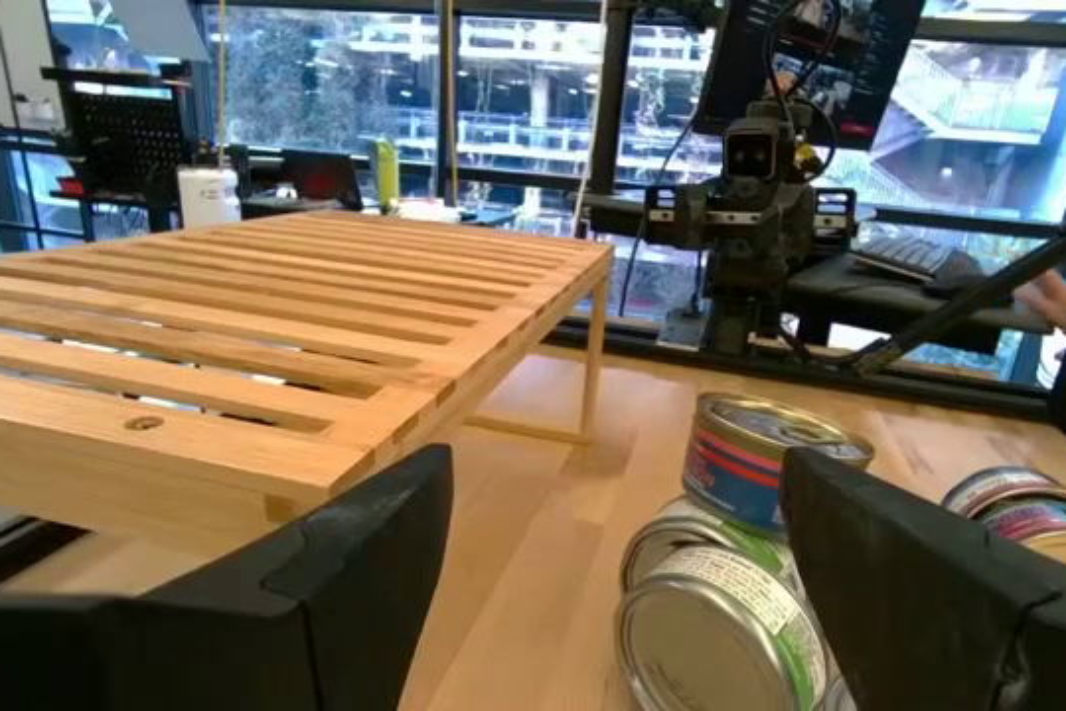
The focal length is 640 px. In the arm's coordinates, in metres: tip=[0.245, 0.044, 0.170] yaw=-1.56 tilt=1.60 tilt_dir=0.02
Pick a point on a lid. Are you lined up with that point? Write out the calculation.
Lid: pixel (747, 417)
Spot straight below the gripper: (606, 588)
Error right in the picture ≈ 0.082 m
Error up in the picture ≈ 0.183 m
Picture right, in the arm's axes = (cos(yaw), sin(yaw)) = (cos(-1.56), sin(-1.56)) = (0.011, -1.000)
Picture up, in the arm's axes = (-sin(yaw), cos(yaw)) = (1.000, 0.011)
Move = error right × picture right + error up × picture up = 0.082 × (0.011, -1.000) + 0.183 × (1.000, 0.011) = (0.184, -0.080) m
Target = tip + move = (0.245, 0.044) + (0.184, -0.080) = (0.429, -0.036) m
Length of the move = √(0.184² + (-0.080)²) = 0.201 m
Lined up (within 0.02 m)? 0.201 ≥ 0.02, so no
